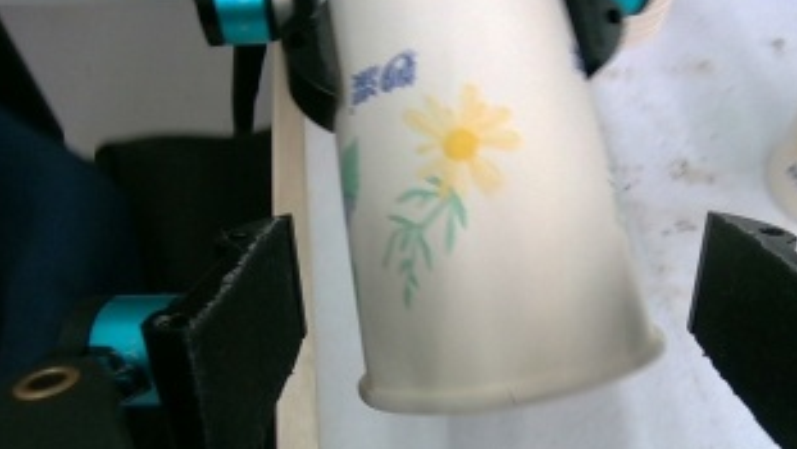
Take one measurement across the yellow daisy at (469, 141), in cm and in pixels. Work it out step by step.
Real size ≈ 1.6 cm
Endpoints: (423, 156), (511, 128)
Size in pixels = sqrt((511 - 423)^2 + (156 - 128)^2) = 92 px
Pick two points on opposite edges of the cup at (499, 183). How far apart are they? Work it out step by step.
Real size ≈ 5.1 cm
Endpoints: (345, 198), (607, 174)
Size in pixels = sqrt((607 - 345)^2 + (198 - 174)^2) = 263 px
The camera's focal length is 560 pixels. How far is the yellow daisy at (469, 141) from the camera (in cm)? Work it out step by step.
Distance from the camera = focal length * real size / size in pixels = 560 * 1.6 / 92 = 9.7 cm
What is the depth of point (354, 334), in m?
0.216
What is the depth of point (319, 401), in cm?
20.3
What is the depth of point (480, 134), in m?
0.098
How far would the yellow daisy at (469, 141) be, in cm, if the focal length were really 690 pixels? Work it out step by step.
Distance from the camera = focal length * real size / size in pixels = 690 * 1.6 / 92 = 12.0 cm
